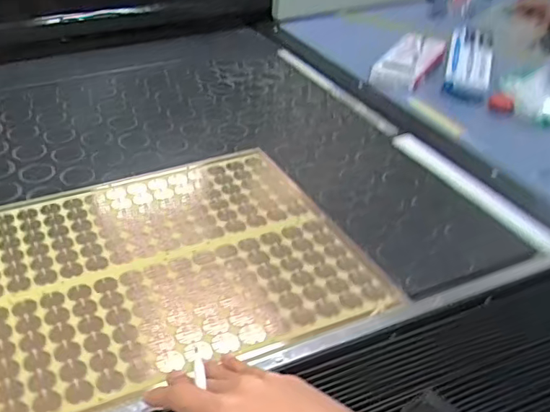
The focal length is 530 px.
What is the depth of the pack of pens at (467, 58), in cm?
84.3
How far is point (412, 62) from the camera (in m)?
0.83
